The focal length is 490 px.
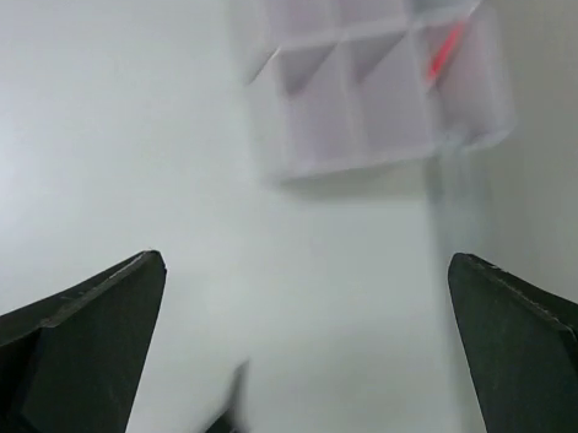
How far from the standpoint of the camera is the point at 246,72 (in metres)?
0.416

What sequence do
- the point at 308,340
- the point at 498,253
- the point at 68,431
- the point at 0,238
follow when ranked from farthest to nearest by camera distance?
the point at 498,253 > the point at 308,340 > the point at 0,238 > the point at 68,431

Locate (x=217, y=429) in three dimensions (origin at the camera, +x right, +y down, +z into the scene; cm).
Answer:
(-5.5, 16.5, 38.1)

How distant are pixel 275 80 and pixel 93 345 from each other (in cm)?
28.9

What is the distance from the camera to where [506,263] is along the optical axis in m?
0.521

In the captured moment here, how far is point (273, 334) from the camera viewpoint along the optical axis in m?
0.417

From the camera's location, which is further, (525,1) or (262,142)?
(525,1)

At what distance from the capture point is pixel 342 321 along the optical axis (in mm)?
447

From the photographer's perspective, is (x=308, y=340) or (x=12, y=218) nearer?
(x=12, y=218)

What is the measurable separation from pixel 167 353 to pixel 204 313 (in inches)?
1.61

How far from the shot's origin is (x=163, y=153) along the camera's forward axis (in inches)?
15.54

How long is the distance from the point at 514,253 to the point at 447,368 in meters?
0.141

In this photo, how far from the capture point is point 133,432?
0.364m

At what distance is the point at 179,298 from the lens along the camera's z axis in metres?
0.388

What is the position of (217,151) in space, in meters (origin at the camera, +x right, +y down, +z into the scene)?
(-0.061, -0.056, 0.414)

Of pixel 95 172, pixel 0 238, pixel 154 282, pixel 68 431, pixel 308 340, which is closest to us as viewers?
pixel 68 431

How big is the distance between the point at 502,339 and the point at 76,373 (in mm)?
91

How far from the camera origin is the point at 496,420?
11.3 centimetres

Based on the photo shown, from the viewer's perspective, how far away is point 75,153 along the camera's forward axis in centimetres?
36.6

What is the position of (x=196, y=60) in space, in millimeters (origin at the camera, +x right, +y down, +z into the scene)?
(-80, -135, 415)

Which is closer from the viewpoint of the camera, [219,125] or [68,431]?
[68,431]

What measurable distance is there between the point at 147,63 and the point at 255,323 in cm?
23.4

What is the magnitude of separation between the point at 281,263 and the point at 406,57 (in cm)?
20.0
